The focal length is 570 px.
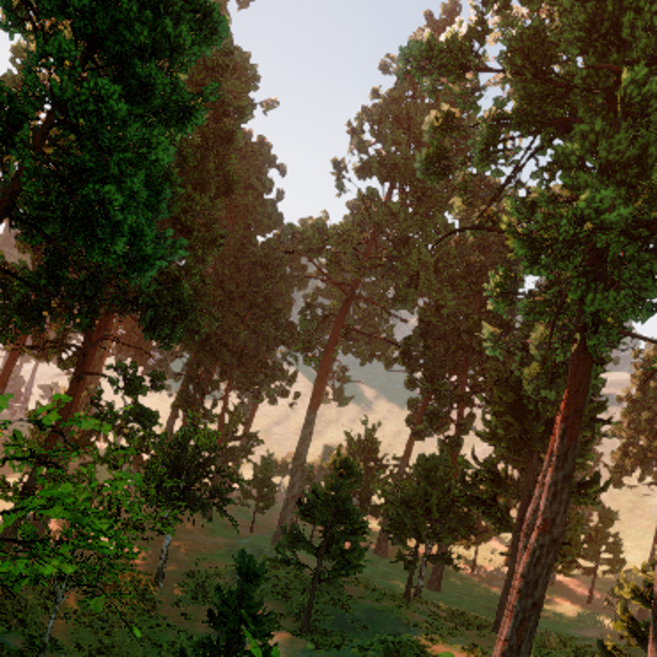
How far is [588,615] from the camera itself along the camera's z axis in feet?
146

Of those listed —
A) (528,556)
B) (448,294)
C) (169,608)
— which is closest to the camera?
(528,556)

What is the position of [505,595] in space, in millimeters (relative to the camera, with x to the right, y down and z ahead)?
(9582, 14680, 29721)

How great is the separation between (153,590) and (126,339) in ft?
122

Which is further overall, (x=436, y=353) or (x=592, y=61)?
(x=436, y=353)

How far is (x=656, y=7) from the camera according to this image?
1470cm

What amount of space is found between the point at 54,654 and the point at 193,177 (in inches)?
950

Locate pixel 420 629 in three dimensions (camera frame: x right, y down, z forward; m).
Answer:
(4.33, 14.30, 25.27)

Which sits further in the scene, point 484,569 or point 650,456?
point 484,569

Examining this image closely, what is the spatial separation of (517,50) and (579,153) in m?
4.11

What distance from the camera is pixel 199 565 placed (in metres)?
34.3

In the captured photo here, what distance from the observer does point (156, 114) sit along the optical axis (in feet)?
56.5

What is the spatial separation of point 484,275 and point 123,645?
118 feet

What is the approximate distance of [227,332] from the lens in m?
49.1

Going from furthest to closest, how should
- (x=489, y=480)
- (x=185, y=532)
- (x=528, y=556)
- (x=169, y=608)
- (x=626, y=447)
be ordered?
(x=626, y=447)
(x=185, y=532)
(x=489, y=480)
(x=169, y=608)
(x=528, y=556)

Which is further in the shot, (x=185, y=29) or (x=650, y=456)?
(x=650, y=456)

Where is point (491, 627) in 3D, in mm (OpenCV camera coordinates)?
(9610, 17849, 32010)

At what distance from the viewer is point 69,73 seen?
1519 centimetres

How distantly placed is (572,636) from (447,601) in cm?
797

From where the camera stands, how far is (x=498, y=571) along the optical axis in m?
55.1

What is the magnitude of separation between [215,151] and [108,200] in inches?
865

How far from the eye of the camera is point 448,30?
1607 cm

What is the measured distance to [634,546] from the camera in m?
72.7
